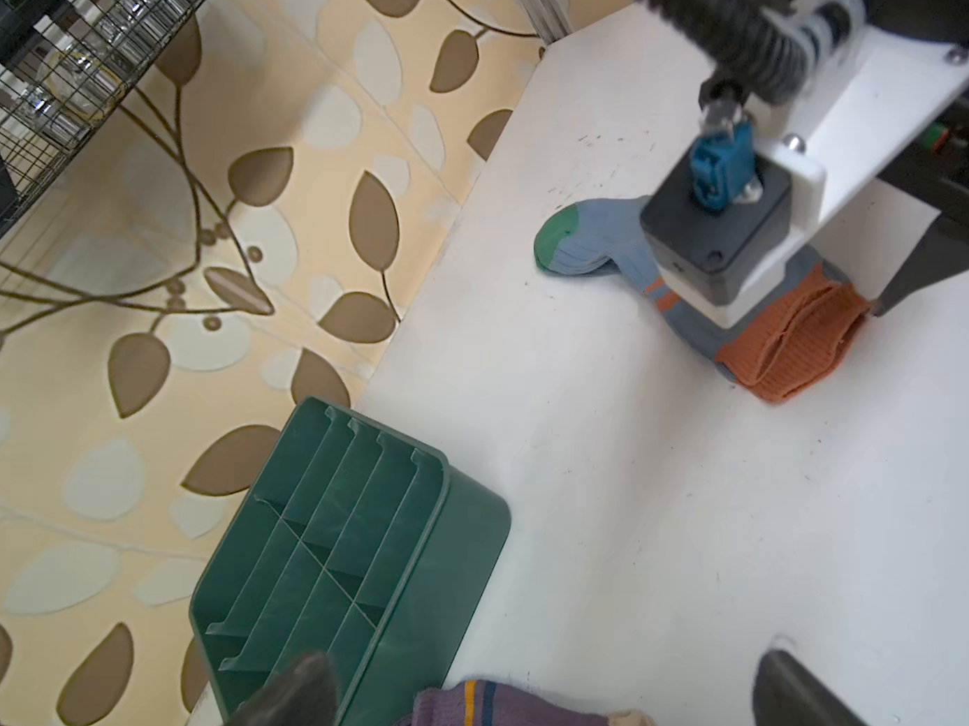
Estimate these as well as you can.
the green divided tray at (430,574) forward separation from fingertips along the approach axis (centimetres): 18
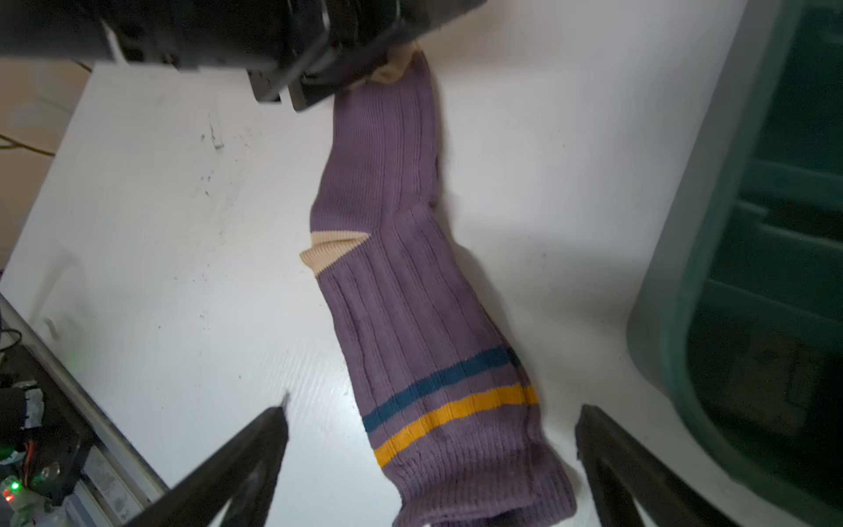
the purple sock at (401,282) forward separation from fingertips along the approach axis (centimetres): 10
